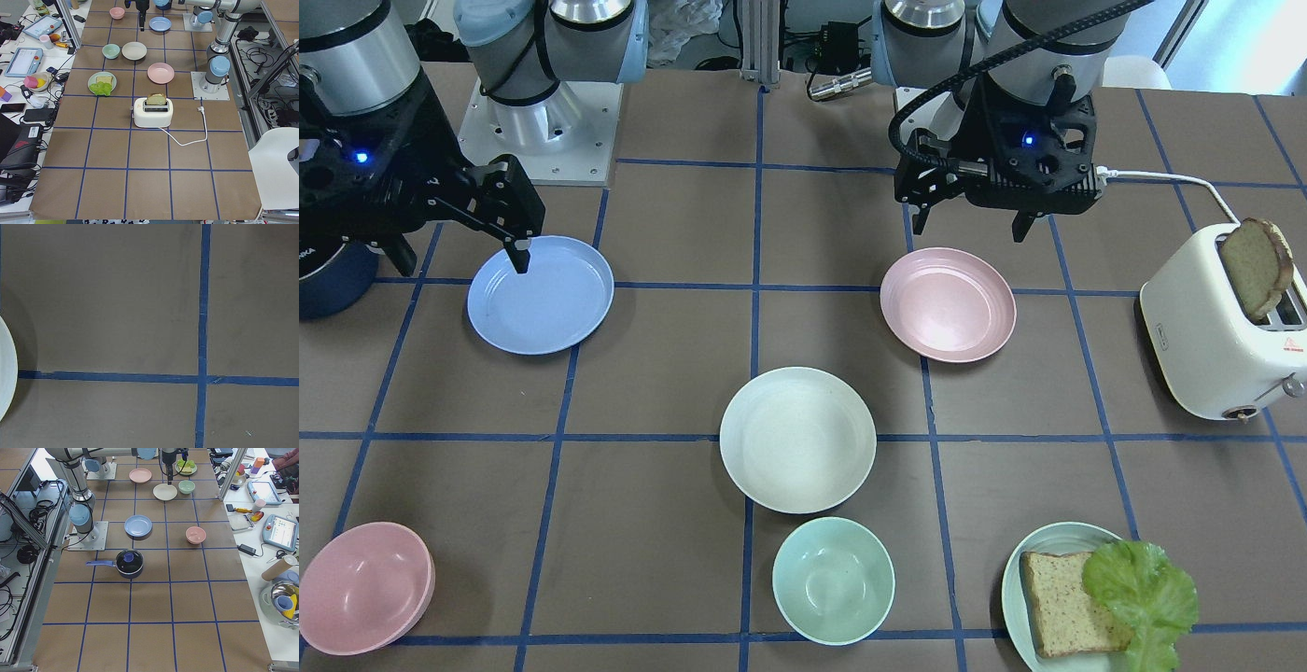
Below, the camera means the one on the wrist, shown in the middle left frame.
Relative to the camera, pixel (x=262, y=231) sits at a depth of 483 mm.
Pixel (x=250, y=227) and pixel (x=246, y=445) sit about 257 mm from each other.
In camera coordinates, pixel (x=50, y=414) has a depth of 504 mm.
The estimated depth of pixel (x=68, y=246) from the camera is 501 mm.
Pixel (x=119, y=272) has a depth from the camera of 496 mm.
